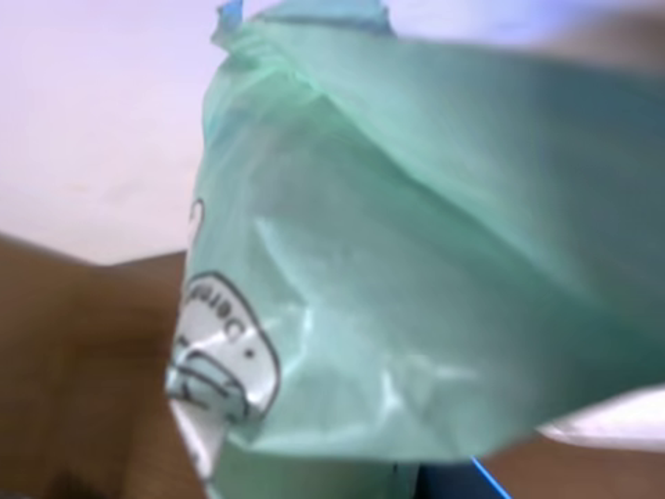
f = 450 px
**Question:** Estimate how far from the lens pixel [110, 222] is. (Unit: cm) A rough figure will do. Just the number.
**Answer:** 55

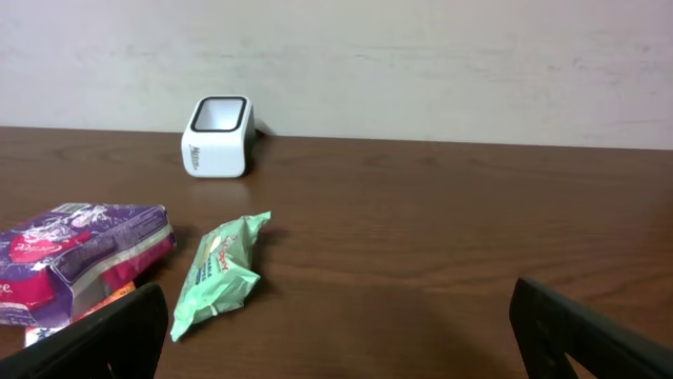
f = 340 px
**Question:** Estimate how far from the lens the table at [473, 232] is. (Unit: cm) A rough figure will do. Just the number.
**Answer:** 37

